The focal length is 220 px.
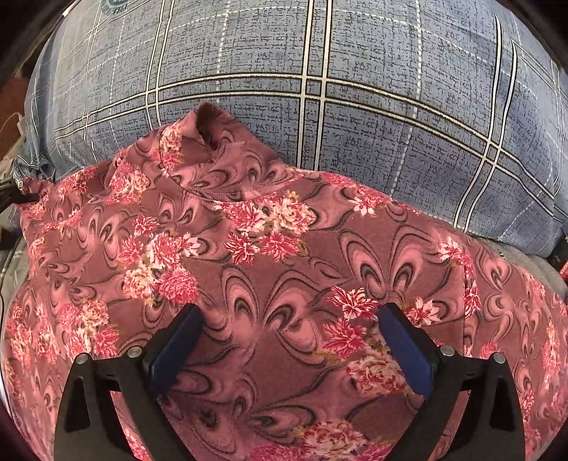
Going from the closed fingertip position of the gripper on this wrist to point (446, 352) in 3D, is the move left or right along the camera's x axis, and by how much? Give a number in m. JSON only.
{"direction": "right", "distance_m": 0.060}

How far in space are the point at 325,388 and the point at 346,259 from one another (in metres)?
0.07

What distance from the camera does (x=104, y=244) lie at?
0.381 ft

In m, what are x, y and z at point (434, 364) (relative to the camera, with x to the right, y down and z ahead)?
(0.052, 0.043, 0.053)

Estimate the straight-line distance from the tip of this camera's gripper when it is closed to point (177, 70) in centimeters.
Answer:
23.7

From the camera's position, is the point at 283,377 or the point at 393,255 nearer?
the point at 283,377

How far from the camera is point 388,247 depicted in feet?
0.39

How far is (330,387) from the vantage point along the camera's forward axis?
0.262 feet

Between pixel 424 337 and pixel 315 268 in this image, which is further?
pixel 315 268

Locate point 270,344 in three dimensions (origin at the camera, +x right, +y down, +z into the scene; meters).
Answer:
(-0.007, 0.049, 0.094)

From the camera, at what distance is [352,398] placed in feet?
0.25

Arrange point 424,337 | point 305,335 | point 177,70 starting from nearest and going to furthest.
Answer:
1. point 424,337
2. point 305,335
3. point 177,70

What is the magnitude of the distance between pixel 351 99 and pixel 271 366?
0.636 feet

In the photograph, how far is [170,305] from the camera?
101mm

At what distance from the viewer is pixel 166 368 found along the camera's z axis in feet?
0.20

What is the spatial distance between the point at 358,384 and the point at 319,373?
20 mm

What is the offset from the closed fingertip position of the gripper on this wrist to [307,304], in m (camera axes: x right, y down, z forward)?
(0.010, -0.005, -0.026)

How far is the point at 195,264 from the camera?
0.11 m

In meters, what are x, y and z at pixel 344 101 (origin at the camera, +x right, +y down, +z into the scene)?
(0.050, -0.116, 0.151)

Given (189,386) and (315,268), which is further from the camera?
(315,268)

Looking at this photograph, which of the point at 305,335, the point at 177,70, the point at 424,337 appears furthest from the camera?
the point at 177,70

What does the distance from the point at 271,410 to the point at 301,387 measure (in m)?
0.02

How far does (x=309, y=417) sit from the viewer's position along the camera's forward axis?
69mm

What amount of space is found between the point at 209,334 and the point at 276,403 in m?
0.04

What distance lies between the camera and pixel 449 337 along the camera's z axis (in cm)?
8.5

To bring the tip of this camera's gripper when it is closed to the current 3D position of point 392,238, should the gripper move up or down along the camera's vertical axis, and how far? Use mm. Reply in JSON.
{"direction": "up", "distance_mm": 37}
